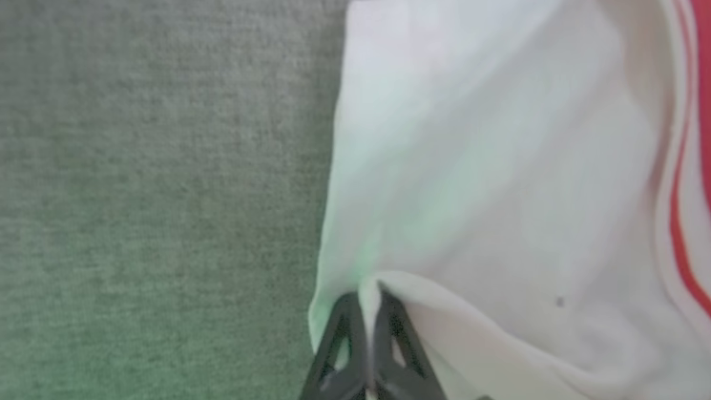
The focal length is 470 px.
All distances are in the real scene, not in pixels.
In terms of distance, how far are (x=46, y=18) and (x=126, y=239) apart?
0.147ft

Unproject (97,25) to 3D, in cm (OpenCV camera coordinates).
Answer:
(-5.0, -3.4, 9.4)

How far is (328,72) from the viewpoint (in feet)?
0.337

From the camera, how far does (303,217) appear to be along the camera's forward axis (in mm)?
101

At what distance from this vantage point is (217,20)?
0.099m

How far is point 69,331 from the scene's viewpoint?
0.091 meters

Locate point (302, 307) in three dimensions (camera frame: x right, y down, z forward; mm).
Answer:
(-12, 24, 101)

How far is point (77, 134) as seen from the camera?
0.093 metres

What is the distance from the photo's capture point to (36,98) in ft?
0.302

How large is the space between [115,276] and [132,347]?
1.5 cm

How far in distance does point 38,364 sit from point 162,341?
2.3 cm

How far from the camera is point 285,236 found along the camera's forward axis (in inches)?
3.93

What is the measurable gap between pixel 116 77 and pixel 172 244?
3.4 cm

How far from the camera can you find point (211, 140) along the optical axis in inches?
3.84

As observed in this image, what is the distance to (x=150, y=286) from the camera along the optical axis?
0.308 ft

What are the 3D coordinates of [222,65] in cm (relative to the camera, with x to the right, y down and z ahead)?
(-2.7, -2.7, 9.8)
